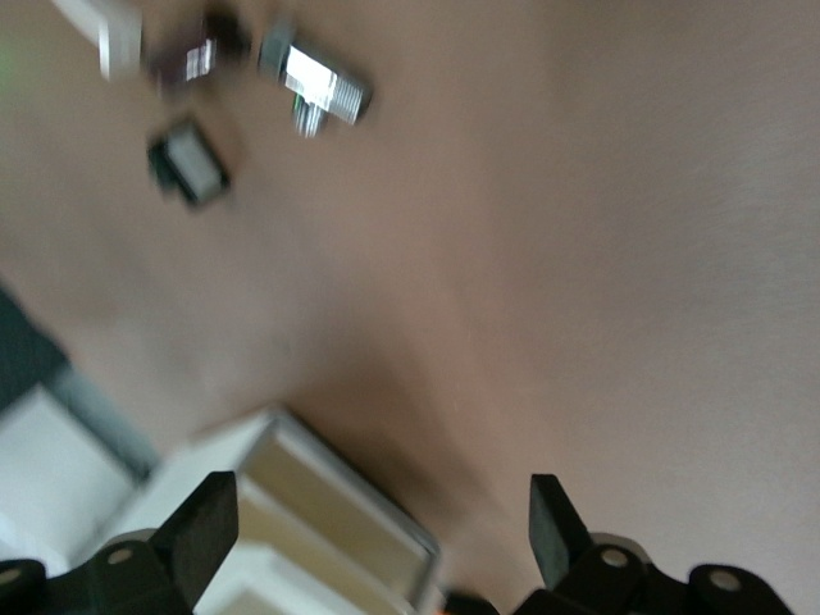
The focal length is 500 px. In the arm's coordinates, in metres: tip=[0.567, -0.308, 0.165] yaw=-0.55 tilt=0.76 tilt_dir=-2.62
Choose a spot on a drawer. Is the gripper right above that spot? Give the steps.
Drawer: pixel (340, 493)
Going straight down, the gripper lands at: (518, 233)
Offset right in the image ~ -0.156 m
Offset up in the image ~ -0.376 m
Image right, in the arm's axes = (cos(yaw), sin(yaw)) = (cos(-0.55), sin(-0.55)) = (0.853, -0.523)
Image up, in the arm's axes = (-sin(yaw), cos(yaw)) = (0.523, 0.853)
Move = offset right * image right + offset up * image up = -0.156 * (0.853, -0.523) + (-0.376) * (0.523, 0.853) = (-0.330, -0.239) m
Target = tip + move = (0.567, -0.308) + (-0.330, -0.239) = (0.237, -0.547) m
Distance to move = sqrt((-0.330)**2 + (-0.239)**2) = 0.407 m
Lined up (within 0.02 m)? 0.407 >= 0.02, so no
